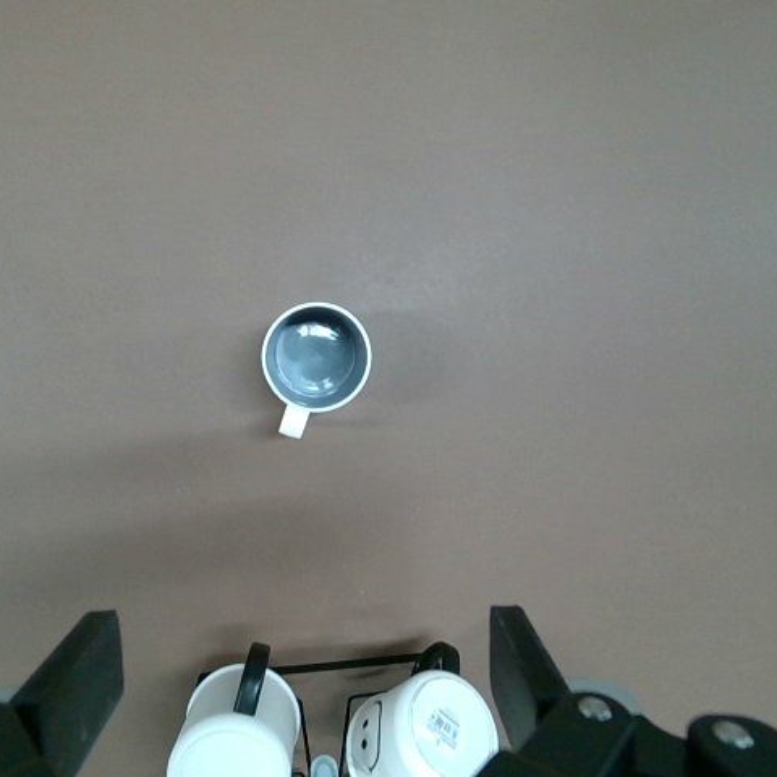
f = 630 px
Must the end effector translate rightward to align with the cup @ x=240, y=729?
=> No.
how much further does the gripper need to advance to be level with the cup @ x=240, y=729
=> 245 mm.
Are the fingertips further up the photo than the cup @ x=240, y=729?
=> Yes.
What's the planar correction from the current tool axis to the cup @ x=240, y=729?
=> Left: 61 mm; down: 204 mm.
